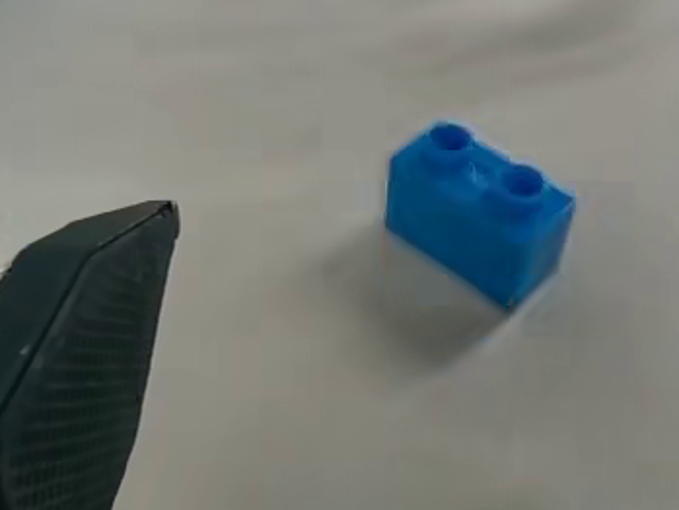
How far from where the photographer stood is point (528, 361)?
0.139 meters

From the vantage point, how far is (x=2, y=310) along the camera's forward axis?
2.71 inches

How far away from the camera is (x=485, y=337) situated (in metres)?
0.142

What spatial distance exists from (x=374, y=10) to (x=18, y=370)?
0.565ft

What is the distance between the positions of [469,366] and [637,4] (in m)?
0.134

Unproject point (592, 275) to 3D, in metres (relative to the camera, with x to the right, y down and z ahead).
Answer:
(0.050, 0.004, 0.151)

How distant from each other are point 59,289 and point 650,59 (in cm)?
17.2

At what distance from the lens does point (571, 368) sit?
137mm

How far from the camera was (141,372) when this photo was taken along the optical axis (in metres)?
0.090

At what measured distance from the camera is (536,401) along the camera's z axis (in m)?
0.132

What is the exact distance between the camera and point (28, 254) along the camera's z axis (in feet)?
0.251

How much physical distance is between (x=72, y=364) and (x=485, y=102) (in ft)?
0.447

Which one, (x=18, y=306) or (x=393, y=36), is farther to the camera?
(x=393, y=36)

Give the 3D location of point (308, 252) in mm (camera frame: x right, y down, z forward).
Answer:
(-6, -1, 156)

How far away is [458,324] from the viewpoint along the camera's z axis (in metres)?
0.144

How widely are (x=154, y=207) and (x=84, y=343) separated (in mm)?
27

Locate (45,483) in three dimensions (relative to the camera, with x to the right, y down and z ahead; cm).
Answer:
(-2.4, 1.9, 6.6)

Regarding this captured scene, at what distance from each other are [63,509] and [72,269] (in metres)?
0.021

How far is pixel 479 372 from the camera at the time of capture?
0.137 metres
